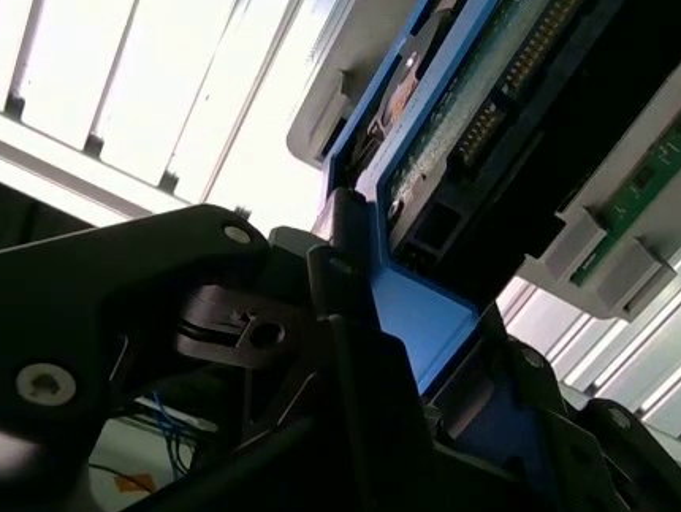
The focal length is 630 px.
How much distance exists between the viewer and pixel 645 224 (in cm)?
32.0

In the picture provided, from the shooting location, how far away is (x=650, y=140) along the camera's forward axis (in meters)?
0.301

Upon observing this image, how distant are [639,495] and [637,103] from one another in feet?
0.228

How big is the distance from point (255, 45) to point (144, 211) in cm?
10.6

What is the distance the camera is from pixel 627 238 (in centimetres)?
32.3

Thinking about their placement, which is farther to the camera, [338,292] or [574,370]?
[574,370]

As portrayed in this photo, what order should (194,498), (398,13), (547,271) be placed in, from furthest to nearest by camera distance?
(547,271)
(398,13)
(194,498)

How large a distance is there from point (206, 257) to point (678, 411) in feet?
1.256

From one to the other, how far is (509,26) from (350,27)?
0.550ft

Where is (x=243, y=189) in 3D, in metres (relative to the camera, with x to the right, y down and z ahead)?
(-0.050, -0.034, 0.327)

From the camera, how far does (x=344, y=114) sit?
0.295 m

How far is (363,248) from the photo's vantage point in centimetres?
13.8

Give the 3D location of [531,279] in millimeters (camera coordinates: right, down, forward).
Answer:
(103, 13, 337)

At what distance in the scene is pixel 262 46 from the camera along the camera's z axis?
29.4 cm

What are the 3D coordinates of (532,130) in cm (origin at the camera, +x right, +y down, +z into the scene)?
(3.6, -2.3, 11.9)

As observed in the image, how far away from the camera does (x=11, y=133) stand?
31.6 cm

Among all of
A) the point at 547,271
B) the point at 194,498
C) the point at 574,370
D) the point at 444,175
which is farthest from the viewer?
the point at 574,370

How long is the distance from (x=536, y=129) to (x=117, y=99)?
243mm

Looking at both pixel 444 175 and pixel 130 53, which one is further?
pixel 130 53

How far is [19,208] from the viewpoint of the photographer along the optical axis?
1234 mm

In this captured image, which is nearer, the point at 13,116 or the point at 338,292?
the point at 338,292

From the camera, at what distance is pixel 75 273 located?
0.086 metres

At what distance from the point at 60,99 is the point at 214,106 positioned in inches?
2.92
